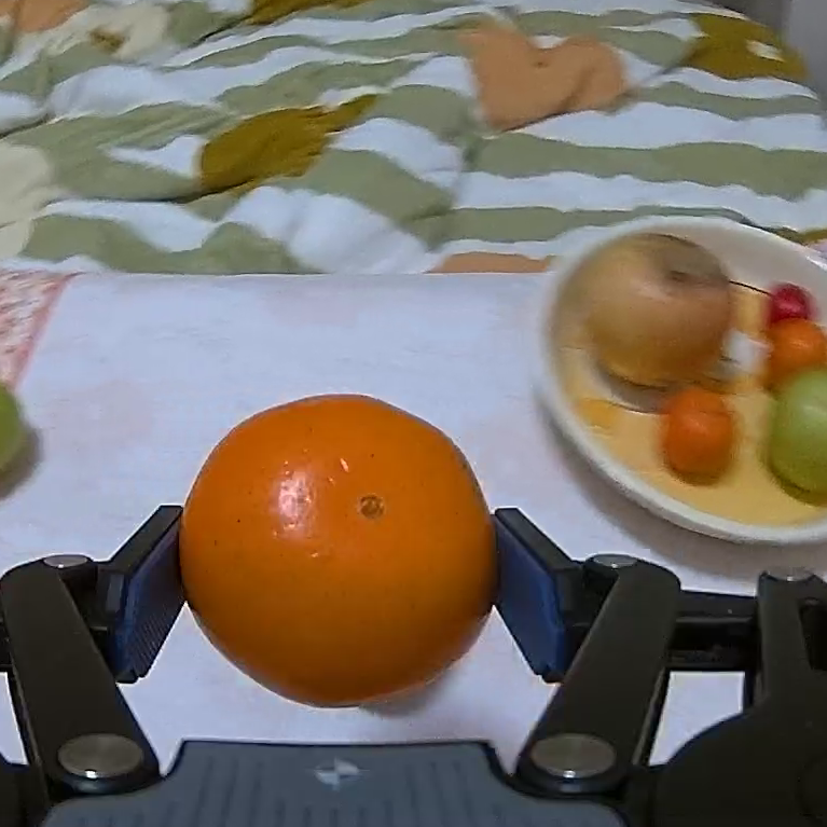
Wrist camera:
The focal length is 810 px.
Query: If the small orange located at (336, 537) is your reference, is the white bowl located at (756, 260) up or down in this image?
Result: up
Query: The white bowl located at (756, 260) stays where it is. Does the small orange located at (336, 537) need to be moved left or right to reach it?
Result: right
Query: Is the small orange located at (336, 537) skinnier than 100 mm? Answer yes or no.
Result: yes
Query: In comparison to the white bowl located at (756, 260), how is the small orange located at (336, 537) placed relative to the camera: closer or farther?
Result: closer
